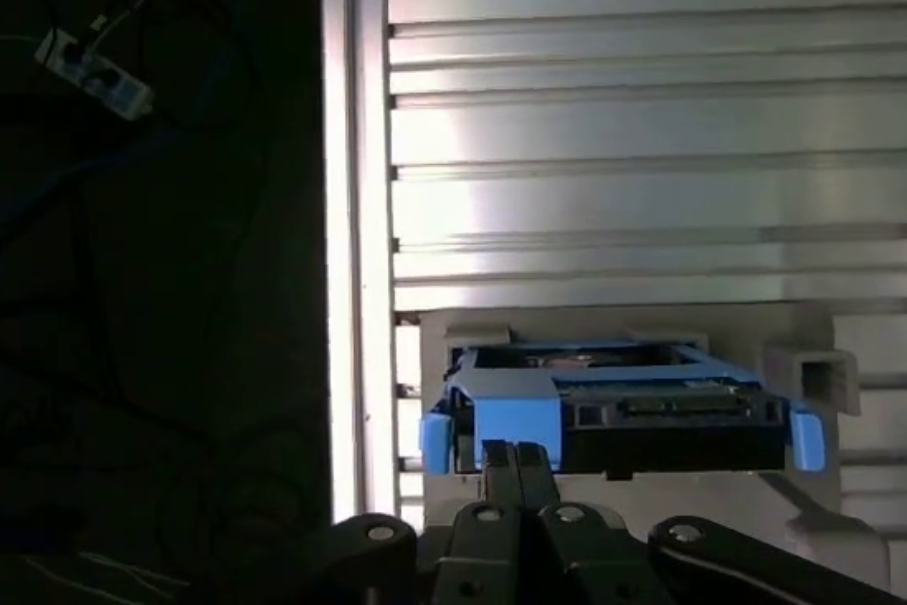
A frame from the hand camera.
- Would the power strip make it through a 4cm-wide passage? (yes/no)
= No
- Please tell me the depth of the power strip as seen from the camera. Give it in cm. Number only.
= 121.1
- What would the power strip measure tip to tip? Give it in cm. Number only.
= 24.6
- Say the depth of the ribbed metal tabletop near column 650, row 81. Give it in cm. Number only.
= 35.7
